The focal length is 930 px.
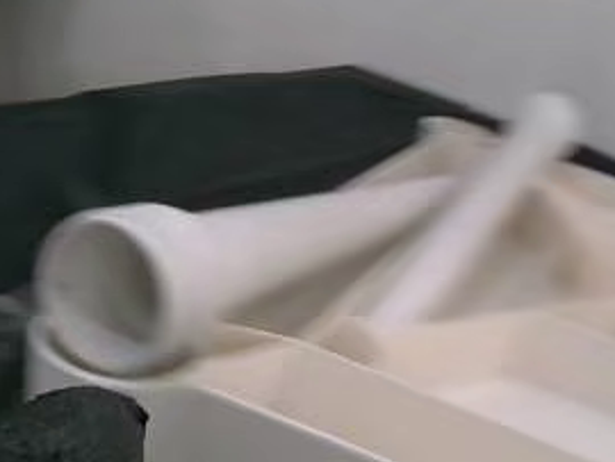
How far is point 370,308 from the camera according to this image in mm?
372

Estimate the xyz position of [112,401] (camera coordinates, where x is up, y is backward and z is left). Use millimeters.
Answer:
(-18, -97, 20)

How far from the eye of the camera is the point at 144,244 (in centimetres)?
28.0

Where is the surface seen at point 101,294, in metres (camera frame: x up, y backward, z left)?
(-0.020, -0.282, 0.061)

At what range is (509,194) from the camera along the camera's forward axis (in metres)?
0.535

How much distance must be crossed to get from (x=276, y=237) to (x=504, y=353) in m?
0.115

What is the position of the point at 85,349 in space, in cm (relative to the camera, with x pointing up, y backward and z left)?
(-3.6, -27.8, 6.6)

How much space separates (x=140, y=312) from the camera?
11.14 inches

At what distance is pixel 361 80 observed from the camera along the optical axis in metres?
0.931

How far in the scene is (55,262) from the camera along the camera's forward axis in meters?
0.274

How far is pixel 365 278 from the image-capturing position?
1.333 feet

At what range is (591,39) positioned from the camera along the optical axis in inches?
35.62

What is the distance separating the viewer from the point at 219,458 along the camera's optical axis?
0.891 ft

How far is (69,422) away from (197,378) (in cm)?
19.2
